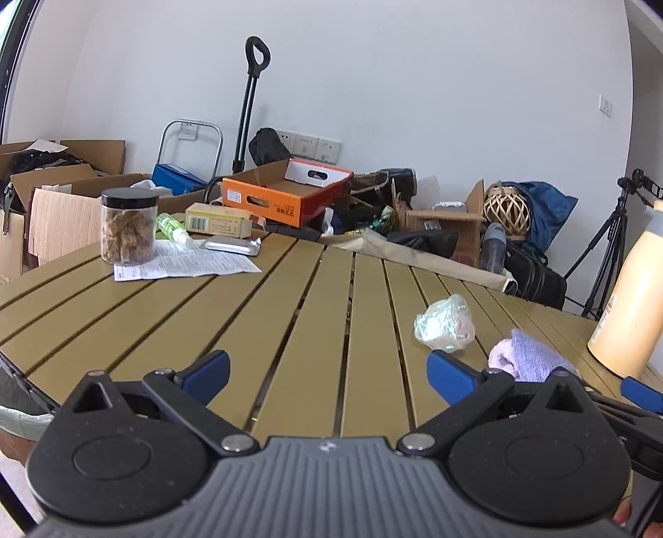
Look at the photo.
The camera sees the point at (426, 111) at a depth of 101.5 centimeters.
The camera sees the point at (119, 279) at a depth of 31.2 centimeters.
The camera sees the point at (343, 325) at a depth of 35.0 centimeters.
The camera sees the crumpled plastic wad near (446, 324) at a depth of 30.8 centimeters.
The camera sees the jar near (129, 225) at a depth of 34.1 centimeters.
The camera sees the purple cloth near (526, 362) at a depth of 25.1 centimeters.
